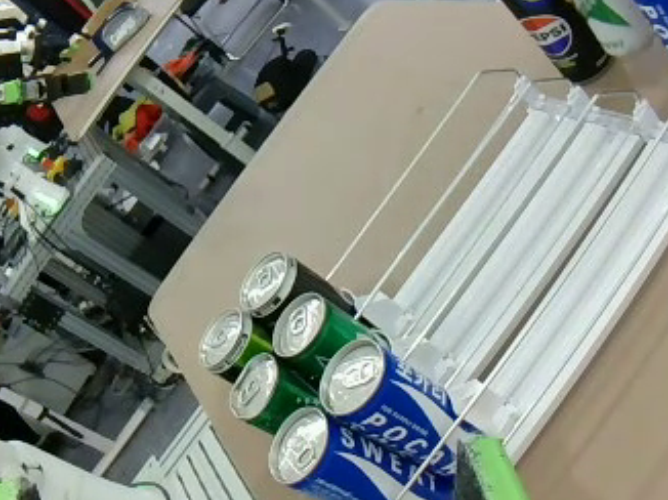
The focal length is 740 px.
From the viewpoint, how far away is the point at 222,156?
3.361 metres

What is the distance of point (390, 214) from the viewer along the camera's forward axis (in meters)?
0.775

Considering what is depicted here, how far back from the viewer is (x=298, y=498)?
63.9 centimetres

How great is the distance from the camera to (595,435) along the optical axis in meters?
0.465

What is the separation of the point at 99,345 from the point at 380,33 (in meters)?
2.150

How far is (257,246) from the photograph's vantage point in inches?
37.21

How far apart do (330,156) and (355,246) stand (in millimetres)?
187

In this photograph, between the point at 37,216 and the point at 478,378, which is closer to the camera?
the point at 478,378

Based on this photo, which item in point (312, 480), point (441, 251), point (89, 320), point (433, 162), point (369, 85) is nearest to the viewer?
point (312, 480)

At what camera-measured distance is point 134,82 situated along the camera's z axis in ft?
7.627

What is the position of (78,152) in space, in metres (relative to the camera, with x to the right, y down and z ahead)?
(-0.928, -0.359, 2.598)

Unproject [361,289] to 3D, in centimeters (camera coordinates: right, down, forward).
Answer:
(2.8, 4.0, 73.8)

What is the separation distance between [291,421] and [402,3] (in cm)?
74.1

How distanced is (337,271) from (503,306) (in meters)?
0.243

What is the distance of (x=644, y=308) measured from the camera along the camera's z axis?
49.0 centimetres

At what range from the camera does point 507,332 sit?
0.564 metres

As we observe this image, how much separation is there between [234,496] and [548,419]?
22.00 inches

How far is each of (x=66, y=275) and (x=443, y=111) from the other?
2.416m

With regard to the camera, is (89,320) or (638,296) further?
(89,320)

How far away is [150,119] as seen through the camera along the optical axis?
163.79 inches

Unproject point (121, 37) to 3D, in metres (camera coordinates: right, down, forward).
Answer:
(-0.737, -0.747, 2.469)

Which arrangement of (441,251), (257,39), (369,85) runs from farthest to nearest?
(257,39), (369,85), (441,251)

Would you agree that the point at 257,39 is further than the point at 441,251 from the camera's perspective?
Yes
